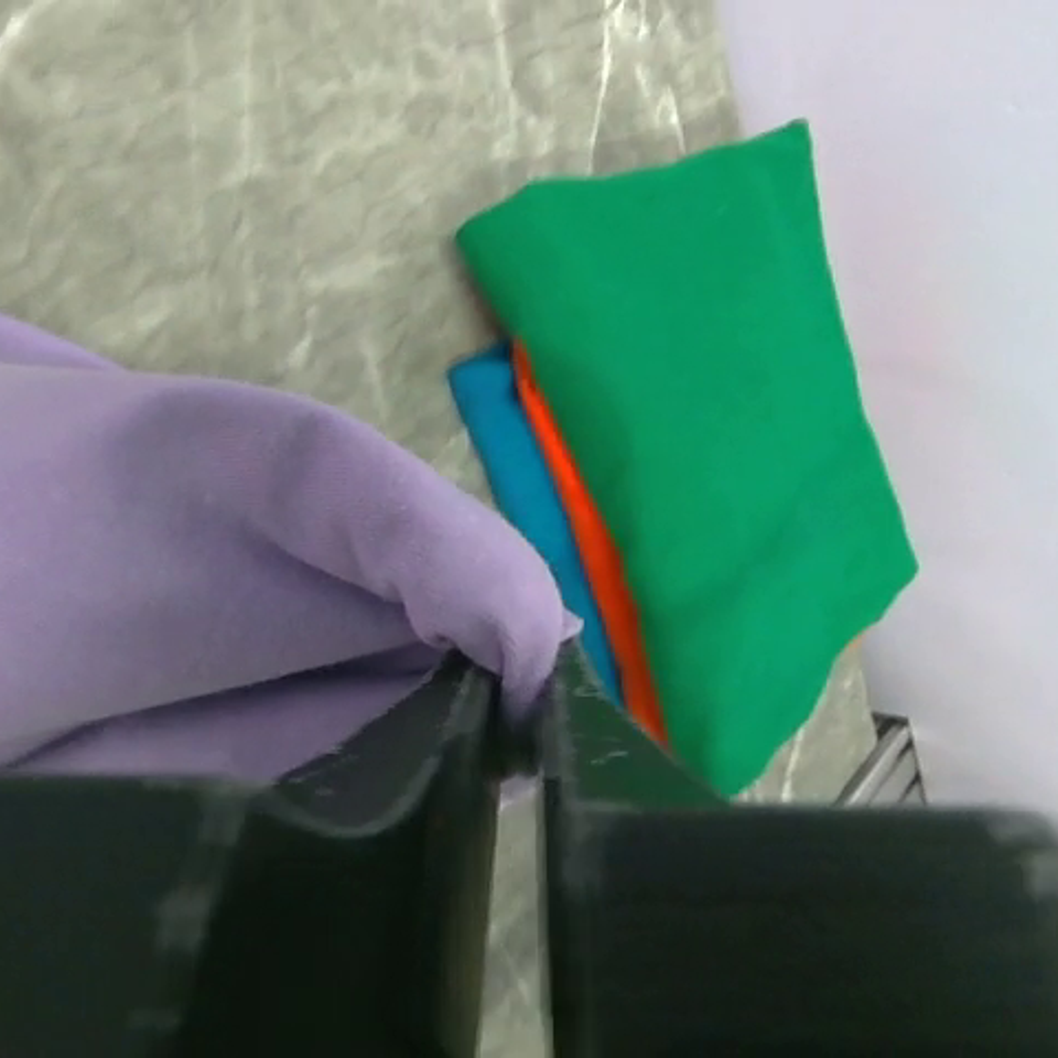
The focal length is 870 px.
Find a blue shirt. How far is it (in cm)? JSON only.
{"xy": [516, 463], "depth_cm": 32.8}
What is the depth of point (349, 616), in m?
0.155
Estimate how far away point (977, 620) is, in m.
0.524
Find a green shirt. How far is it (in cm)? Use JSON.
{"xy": [719, 439], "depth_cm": 32.3}
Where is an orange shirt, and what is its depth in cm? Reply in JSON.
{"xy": [607, 598], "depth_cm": 33.2}
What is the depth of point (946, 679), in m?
0.557
